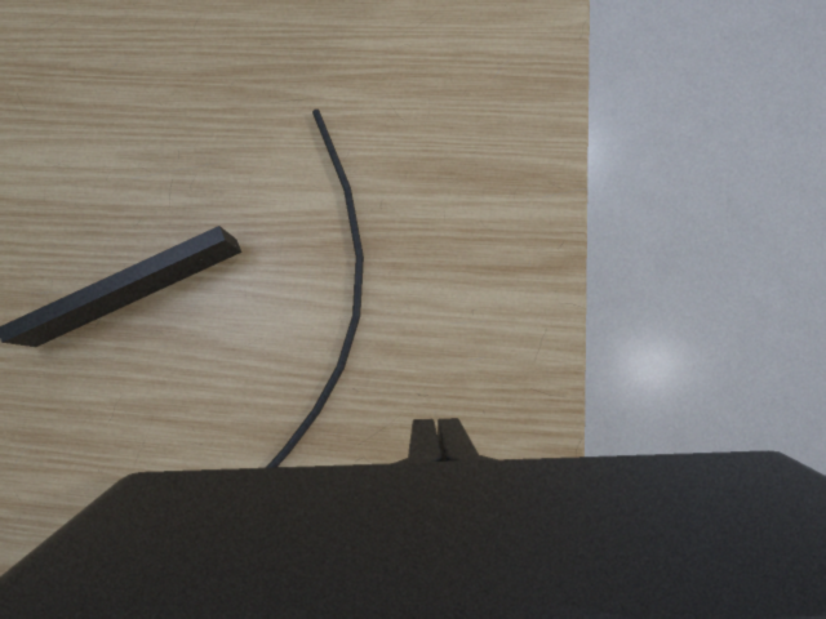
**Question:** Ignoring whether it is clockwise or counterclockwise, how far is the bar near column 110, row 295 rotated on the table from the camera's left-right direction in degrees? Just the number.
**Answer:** 25

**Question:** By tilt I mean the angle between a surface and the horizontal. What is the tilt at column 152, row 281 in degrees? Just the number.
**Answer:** 89

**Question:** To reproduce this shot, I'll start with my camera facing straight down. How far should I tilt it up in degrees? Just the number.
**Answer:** 13

